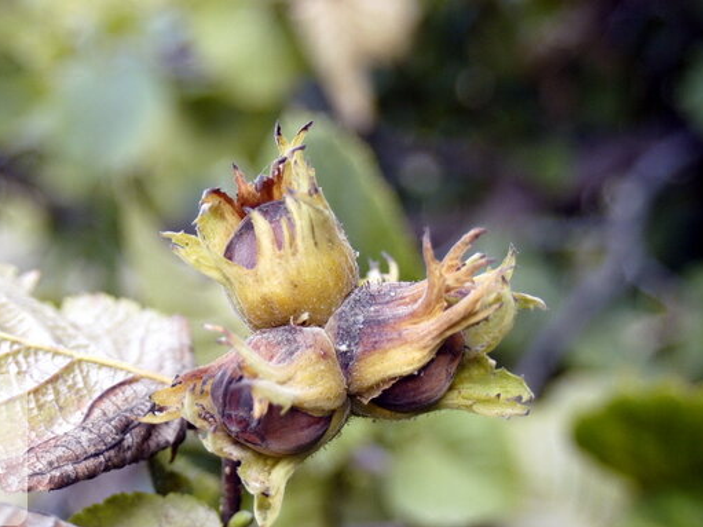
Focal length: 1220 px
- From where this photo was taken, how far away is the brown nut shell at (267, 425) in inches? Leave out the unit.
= 6.7
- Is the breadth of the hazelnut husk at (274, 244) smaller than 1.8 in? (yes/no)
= yes
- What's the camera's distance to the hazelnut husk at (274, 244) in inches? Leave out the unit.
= 7.0
